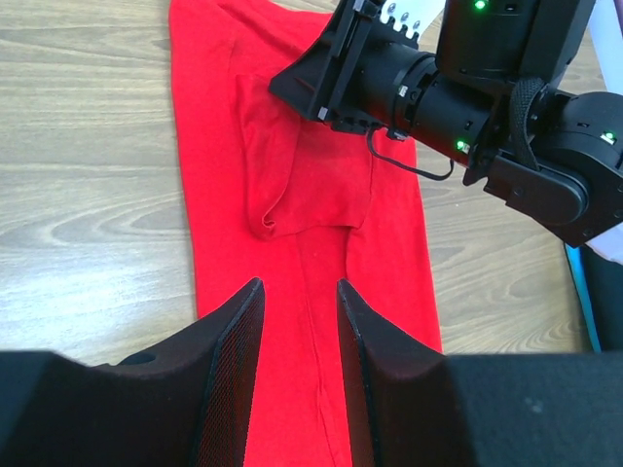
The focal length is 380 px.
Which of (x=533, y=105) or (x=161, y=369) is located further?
(x=533, y=105)

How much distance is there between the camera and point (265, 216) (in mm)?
358

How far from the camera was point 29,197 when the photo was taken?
0.955ft

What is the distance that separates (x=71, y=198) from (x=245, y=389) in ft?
0.894

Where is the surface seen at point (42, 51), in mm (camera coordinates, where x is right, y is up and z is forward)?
(-225, 155, 313)

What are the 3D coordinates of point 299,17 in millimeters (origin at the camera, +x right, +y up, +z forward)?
(-16, 243, 417)

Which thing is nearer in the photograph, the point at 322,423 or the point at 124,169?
the point at 124,169

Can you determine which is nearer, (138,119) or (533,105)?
(533,105)

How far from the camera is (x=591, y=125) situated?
0.212m

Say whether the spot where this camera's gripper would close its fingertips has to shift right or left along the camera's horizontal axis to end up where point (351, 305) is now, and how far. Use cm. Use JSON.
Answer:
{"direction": "right", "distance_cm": 1.7}

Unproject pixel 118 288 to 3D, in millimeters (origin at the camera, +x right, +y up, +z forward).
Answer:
(-158, -40, 305)

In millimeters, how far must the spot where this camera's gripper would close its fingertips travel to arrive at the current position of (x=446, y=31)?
173

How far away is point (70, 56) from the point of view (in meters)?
0.321

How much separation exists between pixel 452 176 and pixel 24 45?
449 millimetres

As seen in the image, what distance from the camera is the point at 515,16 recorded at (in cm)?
19.0

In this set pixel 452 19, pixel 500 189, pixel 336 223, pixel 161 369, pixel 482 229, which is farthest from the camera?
pixel 482 229

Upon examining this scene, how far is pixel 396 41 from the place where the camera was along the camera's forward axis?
29.2 centimetres

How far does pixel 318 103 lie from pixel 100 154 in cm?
18.7

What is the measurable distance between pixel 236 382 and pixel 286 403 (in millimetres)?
269

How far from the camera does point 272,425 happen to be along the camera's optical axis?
0.329 metres

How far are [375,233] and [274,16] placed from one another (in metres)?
0.257

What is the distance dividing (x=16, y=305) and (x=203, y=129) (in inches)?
8.02

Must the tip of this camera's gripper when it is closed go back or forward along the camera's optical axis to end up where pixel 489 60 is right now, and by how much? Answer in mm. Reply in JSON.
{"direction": "forward", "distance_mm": 61}

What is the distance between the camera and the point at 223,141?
357 millimetres

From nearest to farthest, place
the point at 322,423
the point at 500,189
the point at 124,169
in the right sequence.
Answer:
the point at 500,189, the point at 124,169, the point at 322,423

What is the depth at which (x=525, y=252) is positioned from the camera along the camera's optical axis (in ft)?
1.657

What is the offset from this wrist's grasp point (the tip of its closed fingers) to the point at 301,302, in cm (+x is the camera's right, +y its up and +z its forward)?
(-0.6, -4.2, 21.2)
